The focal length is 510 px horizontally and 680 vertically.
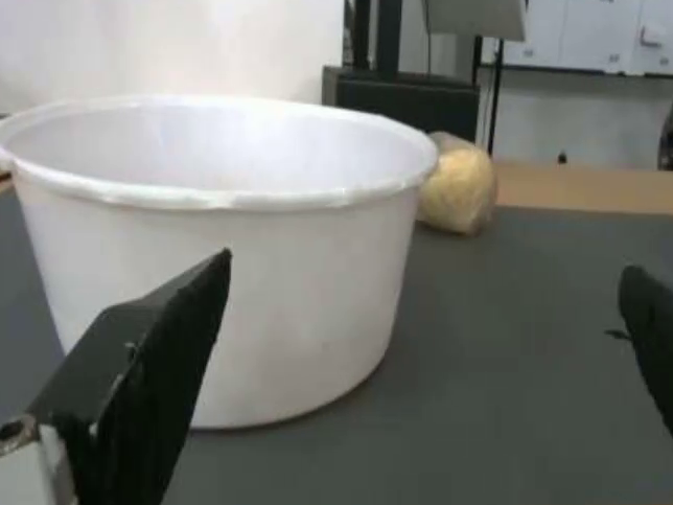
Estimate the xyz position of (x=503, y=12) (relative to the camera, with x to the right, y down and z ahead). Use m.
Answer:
(0.570, -0.613, 1.690)

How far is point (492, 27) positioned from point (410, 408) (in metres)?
1.714

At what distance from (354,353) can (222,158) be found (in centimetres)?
18.2

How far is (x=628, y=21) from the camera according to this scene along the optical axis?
266.2 centimetres

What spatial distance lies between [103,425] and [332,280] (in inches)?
5.69

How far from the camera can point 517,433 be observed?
0.783 feet

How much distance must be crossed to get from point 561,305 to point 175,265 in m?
0.279

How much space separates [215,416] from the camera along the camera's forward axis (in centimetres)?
22.6

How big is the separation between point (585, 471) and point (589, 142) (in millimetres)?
3203

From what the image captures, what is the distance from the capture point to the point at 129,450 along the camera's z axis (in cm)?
8.4

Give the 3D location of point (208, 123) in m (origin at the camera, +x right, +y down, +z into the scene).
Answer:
(-0.090, -0.069, 0.376)

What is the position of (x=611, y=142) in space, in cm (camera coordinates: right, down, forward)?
(172.3, -51.7, 301.4)

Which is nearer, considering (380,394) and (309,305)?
(309,305)

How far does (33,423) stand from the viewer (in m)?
0.077

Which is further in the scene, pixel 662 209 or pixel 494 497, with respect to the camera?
pixel 662 209

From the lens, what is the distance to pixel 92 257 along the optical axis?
202mm

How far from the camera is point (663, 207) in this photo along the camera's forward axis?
2.003ft

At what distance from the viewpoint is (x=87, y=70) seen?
2.610 ft

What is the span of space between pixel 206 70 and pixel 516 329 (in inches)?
24.38

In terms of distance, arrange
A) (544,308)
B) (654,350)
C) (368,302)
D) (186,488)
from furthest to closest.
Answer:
(544,308)
(368,302)
(186,488)
(654,350)

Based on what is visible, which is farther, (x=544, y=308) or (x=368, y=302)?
(x=544, y=308)

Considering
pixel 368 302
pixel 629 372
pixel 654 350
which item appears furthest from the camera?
pixel 629 372

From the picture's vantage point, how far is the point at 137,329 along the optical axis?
93mm
